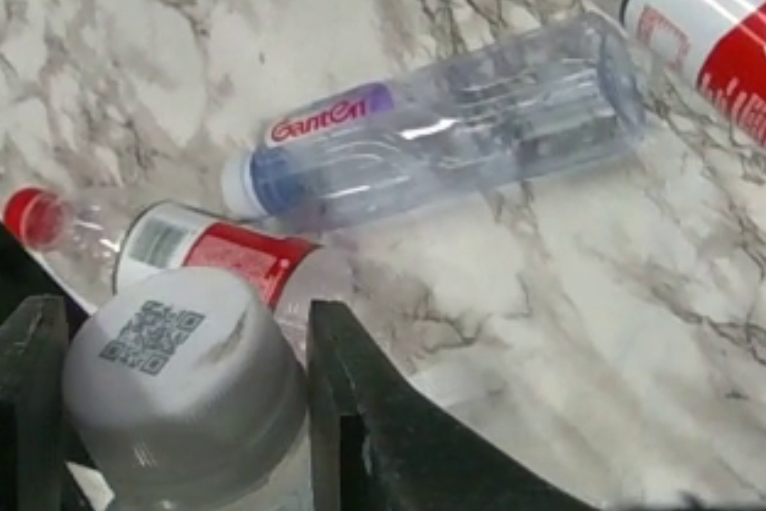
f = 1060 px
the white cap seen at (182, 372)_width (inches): 1
